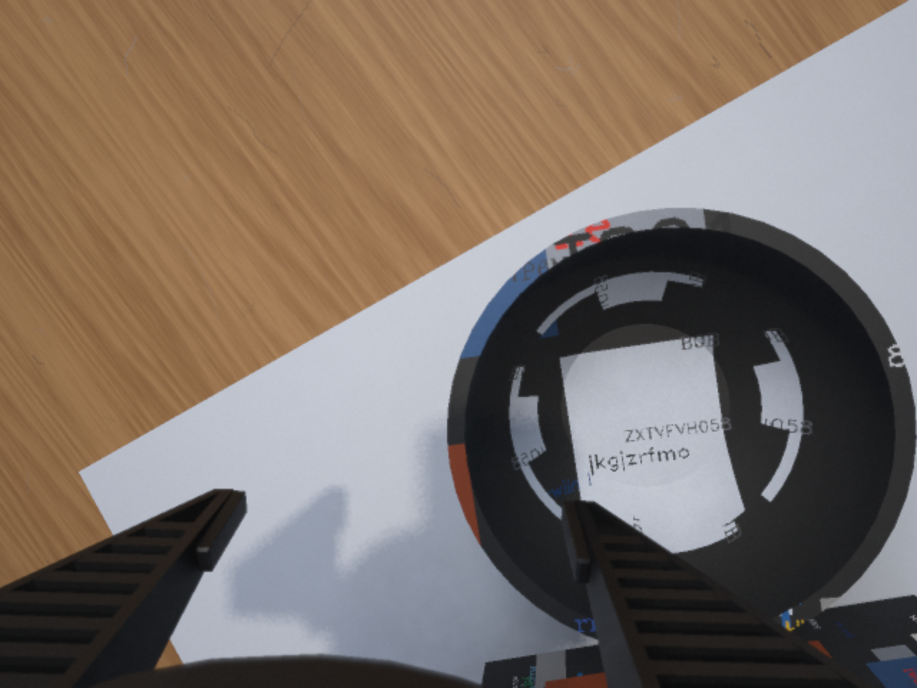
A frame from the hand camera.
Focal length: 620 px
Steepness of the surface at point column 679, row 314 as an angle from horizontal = 40°
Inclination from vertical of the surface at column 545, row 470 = 44°
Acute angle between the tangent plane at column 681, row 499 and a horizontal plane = 40°
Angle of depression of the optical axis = 80°
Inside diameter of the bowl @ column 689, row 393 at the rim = 10.5 cm
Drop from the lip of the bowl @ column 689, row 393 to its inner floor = 4.5 cm
